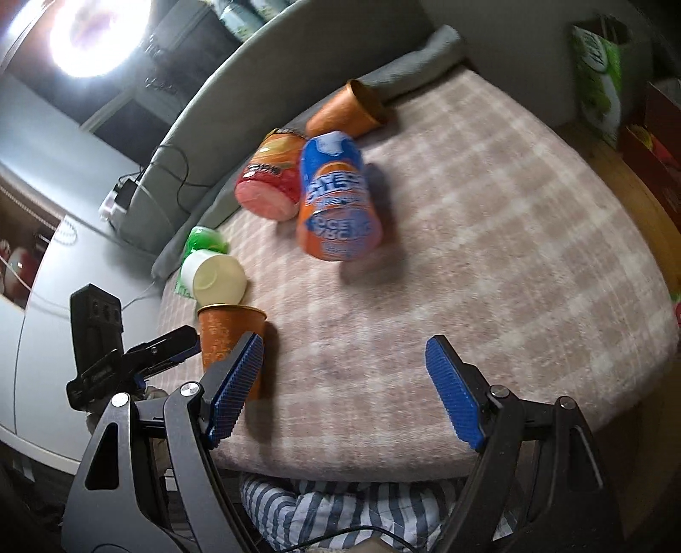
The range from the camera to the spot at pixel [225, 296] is 30.5 cm.
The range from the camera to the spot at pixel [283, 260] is 29.9 cm.
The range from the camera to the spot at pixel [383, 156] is 26.3 cm.
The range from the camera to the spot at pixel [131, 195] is 45.2 cm.
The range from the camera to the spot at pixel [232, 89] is 30.8 cm.
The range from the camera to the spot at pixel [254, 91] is 31.7 cm.
